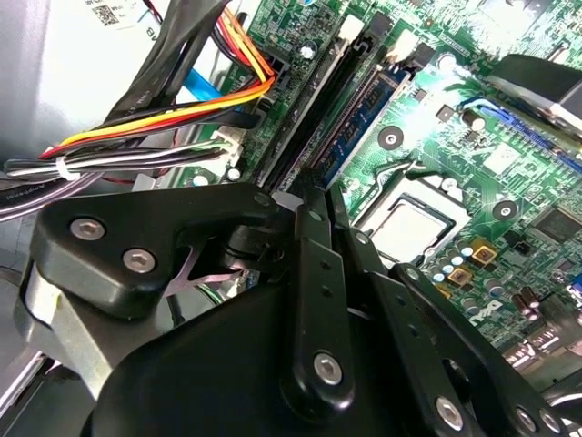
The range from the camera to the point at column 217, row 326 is 3 inches.
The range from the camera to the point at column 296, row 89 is 6 inches.
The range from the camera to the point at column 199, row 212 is 4 inches.
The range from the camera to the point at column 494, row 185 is 7 inches.
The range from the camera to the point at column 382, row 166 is 7 inches.
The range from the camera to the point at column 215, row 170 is 6 inches.
